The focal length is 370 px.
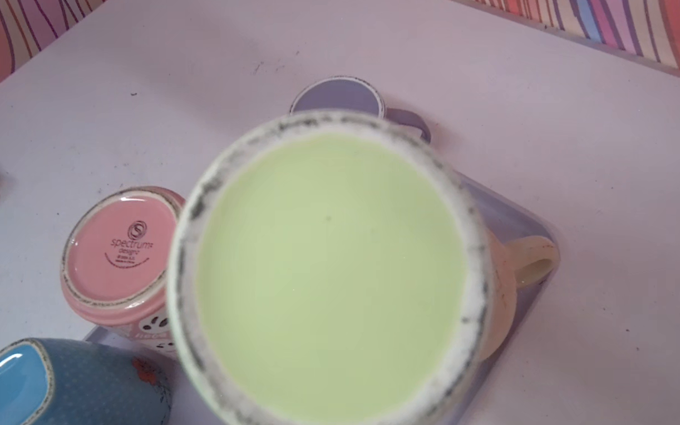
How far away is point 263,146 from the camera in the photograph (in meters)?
0.058

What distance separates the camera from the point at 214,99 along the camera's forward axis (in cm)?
44.6

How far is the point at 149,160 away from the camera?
408mm

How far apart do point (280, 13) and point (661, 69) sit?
436 mm

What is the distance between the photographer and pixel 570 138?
0.369 metres

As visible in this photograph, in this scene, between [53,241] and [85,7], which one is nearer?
[53,241]

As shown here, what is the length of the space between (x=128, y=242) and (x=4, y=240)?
0.271 metres

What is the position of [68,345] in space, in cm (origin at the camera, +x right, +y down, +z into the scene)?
(-17.0, 7.8, 21.8)

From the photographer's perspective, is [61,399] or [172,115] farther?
[172,115]

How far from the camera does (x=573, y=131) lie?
0.374 meters

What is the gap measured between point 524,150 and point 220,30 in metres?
0.399

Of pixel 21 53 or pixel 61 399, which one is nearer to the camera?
pixel 61 399

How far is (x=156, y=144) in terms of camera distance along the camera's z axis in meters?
0.419

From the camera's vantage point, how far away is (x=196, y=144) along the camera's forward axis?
414 mm

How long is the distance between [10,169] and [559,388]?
1.920ft

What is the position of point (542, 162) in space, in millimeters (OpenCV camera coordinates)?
(185, -40, 358)

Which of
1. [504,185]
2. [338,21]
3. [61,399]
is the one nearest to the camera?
[61,399]

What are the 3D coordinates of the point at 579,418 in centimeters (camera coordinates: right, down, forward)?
(16.3, 13.2, 24.8)

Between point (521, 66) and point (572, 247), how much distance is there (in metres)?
0.204

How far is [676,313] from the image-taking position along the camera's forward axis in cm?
27.9

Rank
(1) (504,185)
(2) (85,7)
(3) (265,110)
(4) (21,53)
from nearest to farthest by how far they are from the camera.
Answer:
(1) (504,185) < (3) (265,110) < (4) (21,53) < (2) (85,7)

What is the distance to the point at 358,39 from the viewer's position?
473 millimetres

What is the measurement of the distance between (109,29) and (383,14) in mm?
381
